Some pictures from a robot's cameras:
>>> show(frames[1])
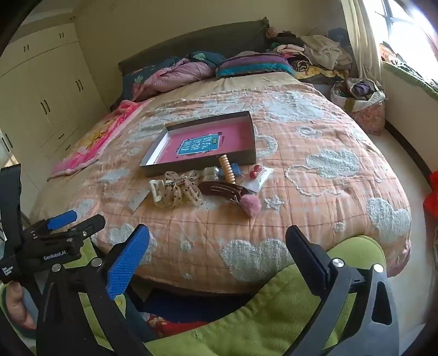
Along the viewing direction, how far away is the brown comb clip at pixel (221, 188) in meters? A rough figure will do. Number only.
0.33
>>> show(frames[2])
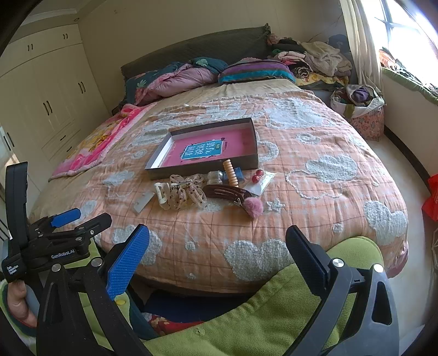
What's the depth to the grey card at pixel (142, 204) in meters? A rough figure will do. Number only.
0.38
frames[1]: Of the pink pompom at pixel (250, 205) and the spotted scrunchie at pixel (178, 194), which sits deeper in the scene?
spotted scrunchie
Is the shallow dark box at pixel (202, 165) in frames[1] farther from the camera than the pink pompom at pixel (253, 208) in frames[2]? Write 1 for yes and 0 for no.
1
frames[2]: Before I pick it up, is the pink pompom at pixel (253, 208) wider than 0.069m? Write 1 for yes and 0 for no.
0
